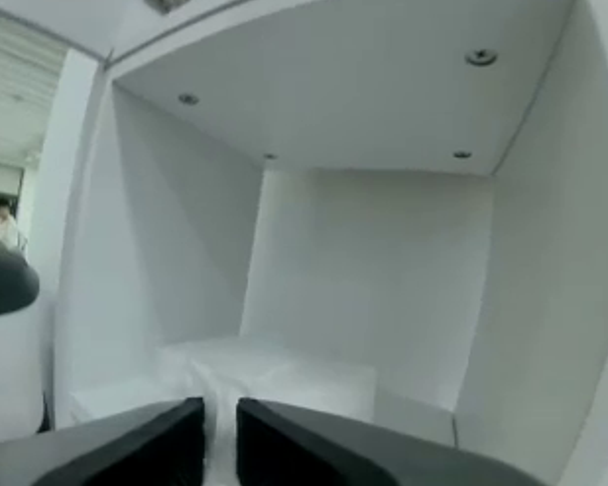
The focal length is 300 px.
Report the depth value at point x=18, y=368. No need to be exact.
Depth: 38 centimeters.
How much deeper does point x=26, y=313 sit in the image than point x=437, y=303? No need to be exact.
It's 10 centimeters farther away.
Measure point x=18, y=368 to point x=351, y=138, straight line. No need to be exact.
I'd say 69 centimeters.
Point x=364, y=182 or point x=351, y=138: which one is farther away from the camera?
That would be point x=364, y=182.
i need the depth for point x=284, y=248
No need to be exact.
Estimated at 38 centimeters.
